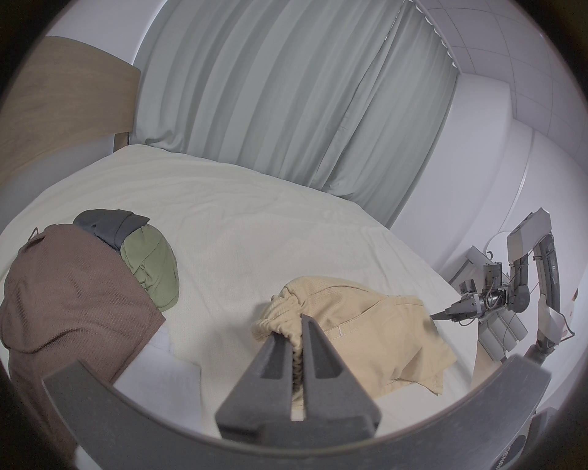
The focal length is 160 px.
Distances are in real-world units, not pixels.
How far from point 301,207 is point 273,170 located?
0.564m

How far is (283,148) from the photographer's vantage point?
1.061 meters

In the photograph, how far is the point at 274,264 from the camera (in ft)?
1.107

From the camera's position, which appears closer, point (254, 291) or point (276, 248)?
point (254, 291)

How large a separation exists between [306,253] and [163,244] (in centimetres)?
32.3

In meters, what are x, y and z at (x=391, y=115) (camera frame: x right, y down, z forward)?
(0.894, -1.097, 1.088)

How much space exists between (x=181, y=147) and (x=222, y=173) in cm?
44.5

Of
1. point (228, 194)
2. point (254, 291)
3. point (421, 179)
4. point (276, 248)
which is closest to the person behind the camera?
point (254, 291)

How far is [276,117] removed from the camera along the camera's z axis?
2.977ft

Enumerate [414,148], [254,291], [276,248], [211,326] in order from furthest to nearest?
[414,148] → [276,248] → [254,291] → [211,326]

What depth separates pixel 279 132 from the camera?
981 mm

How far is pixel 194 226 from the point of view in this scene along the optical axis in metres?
0.329

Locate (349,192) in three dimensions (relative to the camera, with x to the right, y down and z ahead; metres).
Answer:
(0.533, -0.414, 1.439)

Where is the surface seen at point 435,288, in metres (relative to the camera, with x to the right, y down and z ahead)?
(0.678, 0.252, 0.581)

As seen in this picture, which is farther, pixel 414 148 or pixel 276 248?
pixel 414 148

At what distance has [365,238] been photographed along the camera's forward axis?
0.730 metres

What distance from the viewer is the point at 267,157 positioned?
106.9 centimetres

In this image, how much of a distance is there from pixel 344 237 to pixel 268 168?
0.815 metres

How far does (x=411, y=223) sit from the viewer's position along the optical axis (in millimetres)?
1730

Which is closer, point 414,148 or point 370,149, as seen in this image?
point 370,149

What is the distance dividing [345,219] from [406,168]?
1352mm

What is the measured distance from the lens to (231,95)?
0.733 m

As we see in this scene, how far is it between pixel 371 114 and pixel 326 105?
0.433m
